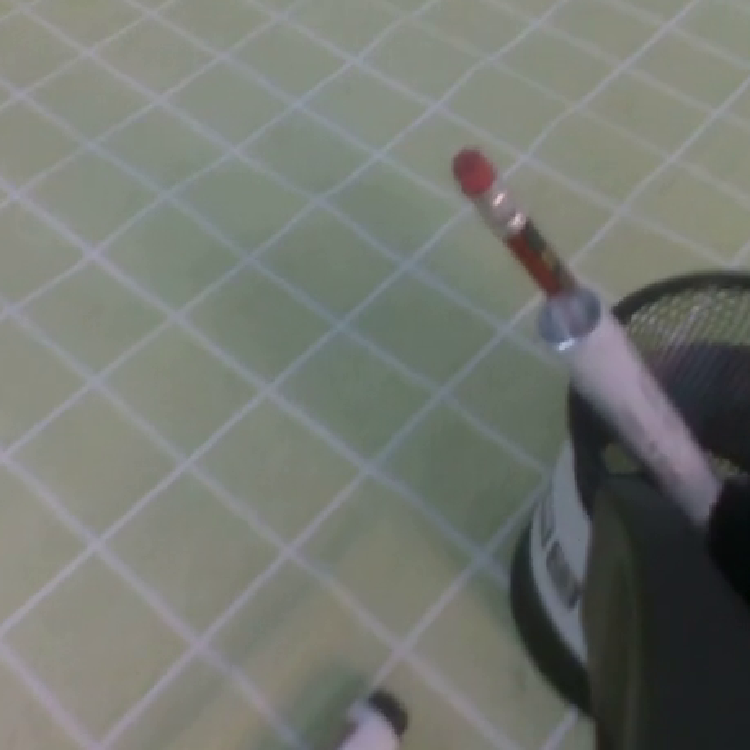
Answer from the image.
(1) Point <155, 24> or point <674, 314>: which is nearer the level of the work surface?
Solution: point <155, 24>
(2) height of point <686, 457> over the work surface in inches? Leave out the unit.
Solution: 3.7
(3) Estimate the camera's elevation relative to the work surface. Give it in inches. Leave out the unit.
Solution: 11.7
